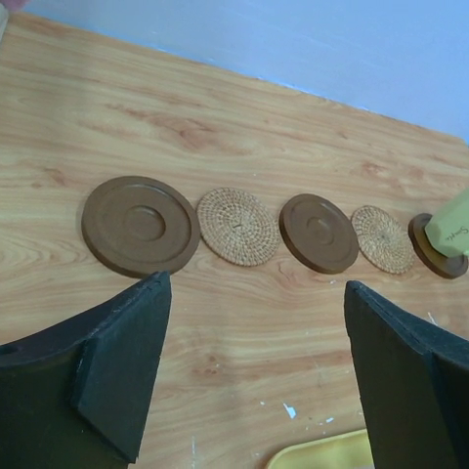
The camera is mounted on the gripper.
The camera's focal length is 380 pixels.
Question: I'm about to grab the tan woven coaster located at (237, 225). How wide is it? Use a full sentence.
Answer: The breadth of the tan woven coaster located at (237, 225) is about 9.8 cm.

Question: How far is the end brown coaster located at (450, 268) located from the tan woven coaster located at (237, 225)? Use a full sentence.
Answer: The distance of the end brown coaster located at (450, 268) from the tan woven coaster located at (237, 225) is about 33.7 cm.

